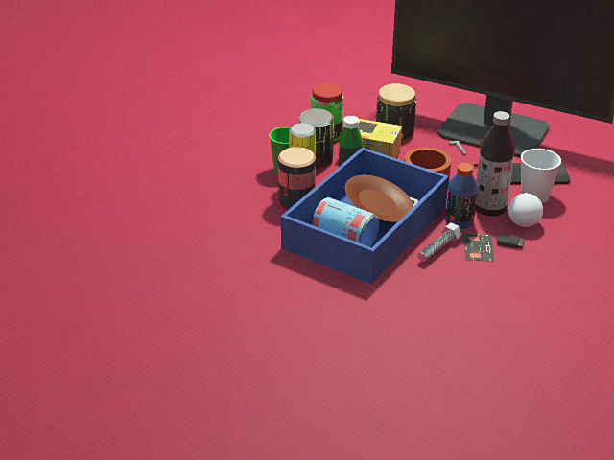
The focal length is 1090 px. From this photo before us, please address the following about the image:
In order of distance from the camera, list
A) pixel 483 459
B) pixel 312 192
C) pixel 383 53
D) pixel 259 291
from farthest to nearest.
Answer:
1. pixel 383 53
2. pixel 312 192
3. pixel 259 291
4. pixel 483 459

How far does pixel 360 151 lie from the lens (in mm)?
2227

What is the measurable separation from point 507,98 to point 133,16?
3.607 feet

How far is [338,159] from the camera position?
234.4 centimetres

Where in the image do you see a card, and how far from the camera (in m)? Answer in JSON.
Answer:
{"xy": [479, 247], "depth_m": 2.084}

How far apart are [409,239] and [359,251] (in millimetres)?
152

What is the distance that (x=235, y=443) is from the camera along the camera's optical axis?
166.6cm

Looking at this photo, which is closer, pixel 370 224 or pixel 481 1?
pixel 370 224

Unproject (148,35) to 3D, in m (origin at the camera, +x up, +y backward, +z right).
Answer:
(0.508, -2.840, -0.415)

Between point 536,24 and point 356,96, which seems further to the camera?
point 356,96

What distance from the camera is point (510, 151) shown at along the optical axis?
2094mm

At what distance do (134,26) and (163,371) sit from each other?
1357 mm

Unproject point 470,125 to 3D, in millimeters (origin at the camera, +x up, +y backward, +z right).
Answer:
(237, -2451, 369)

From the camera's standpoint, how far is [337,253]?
6.564 feet

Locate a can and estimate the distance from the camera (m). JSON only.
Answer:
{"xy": [346, 221], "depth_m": 2.035}

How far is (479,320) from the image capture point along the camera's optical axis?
1.908 m

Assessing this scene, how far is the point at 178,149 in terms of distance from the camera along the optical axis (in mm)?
2375

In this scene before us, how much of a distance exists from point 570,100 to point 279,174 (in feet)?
2.163

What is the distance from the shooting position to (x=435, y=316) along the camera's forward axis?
1916mm
